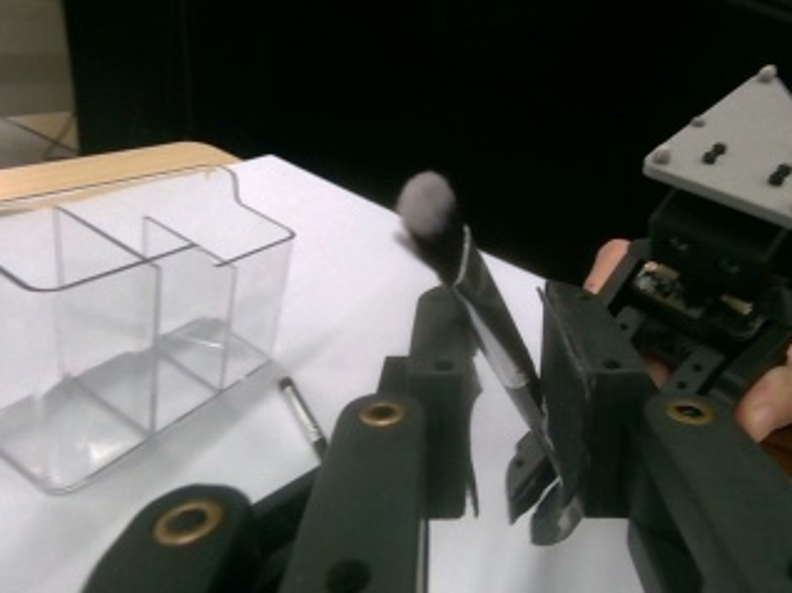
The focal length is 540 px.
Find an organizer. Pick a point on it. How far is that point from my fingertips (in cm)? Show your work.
Where the fingertips would meet: at (499, 330), depth ≈ 11.4 cm
Organizer: at (113, 280), depth ≈ 18.7 cm
Ahead = object depth - fingertip depth = 18.7 - 11.4 = 7.3 cm
Right of the fingertips ≈ -12.8 cm
Down from the fingertips ≈ -1.2 cm
Distance = √(ahead² + right² + down²) = √(7.3² + (-12.8)² + (-1.2)²) = 14.8 cm
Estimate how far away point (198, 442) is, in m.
0.258
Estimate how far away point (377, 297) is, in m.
0.414
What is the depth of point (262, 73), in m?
1.088
